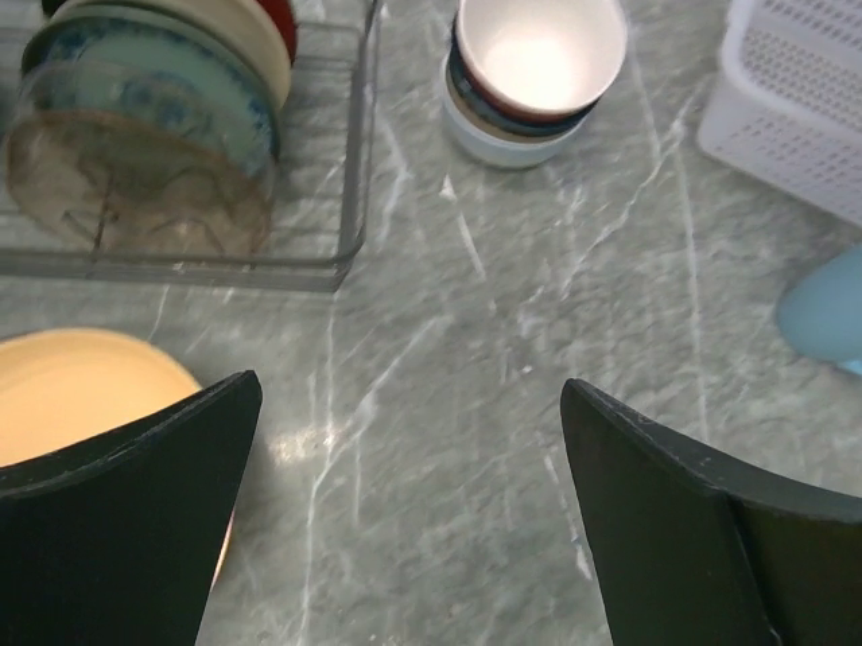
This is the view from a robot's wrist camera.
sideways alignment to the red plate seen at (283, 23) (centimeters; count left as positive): 10
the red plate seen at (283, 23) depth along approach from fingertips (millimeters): 299
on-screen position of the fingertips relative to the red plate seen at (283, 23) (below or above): below
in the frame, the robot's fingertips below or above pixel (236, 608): above
